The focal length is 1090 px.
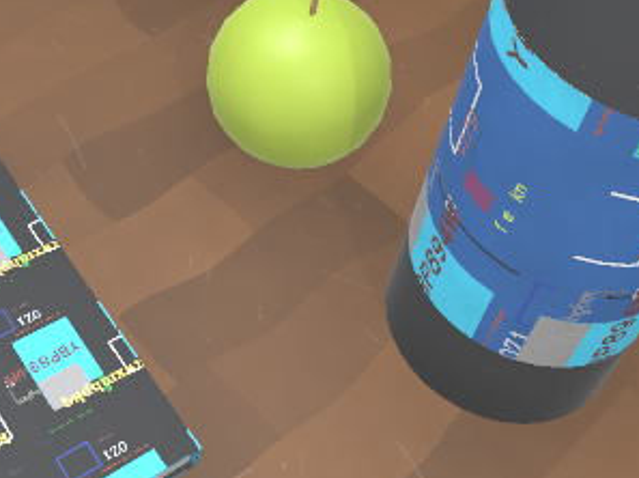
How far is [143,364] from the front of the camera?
37.1cm

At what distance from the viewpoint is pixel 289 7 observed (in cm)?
40.6

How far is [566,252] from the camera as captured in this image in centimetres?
31.6

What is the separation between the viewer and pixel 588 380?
379 mm
